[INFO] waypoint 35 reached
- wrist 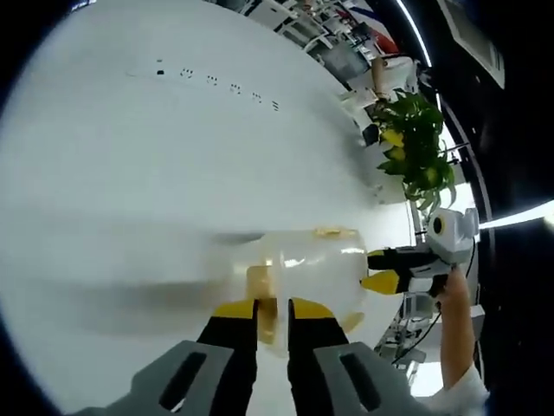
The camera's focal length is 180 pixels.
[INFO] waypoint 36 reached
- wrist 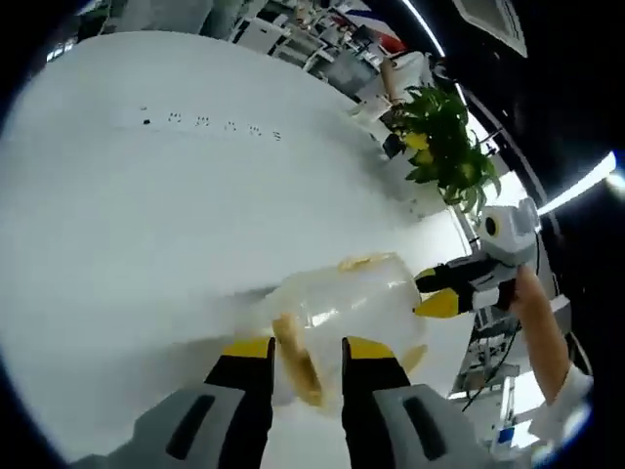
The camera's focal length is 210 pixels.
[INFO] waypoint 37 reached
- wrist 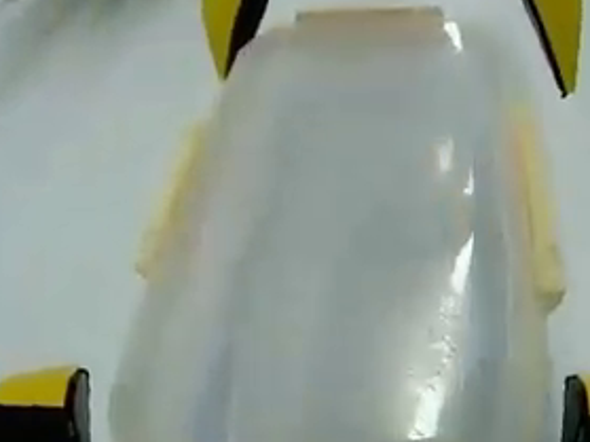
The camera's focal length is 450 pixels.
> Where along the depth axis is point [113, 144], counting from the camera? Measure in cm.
27.6 cm
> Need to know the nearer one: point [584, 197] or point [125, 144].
Point [584, 197]
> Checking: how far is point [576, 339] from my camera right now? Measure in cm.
14.9 cm
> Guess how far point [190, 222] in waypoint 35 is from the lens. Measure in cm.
16.3 cm
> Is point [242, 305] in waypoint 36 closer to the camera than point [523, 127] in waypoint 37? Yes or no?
Yes
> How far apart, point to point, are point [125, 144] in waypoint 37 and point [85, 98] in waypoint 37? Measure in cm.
8.5 cm
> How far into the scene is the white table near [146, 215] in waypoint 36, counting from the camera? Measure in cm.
14.7 cm
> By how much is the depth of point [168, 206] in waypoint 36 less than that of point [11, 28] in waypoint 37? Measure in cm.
31.6 cm
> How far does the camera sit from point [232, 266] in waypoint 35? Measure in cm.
18.2 cm
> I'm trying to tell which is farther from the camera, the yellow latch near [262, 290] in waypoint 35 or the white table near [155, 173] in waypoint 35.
The white table
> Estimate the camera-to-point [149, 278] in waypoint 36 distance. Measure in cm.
13.2 cm
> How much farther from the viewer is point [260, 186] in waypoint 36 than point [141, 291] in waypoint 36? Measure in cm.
12.3 cm
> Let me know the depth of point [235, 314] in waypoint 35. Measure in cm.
8.6 cm
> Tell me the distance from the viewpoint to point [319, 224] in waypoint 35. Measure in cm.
29.6 cm
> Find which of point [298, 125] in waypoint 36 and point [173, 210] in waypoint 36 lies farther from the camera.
Point [298, 125] in waypoint 36
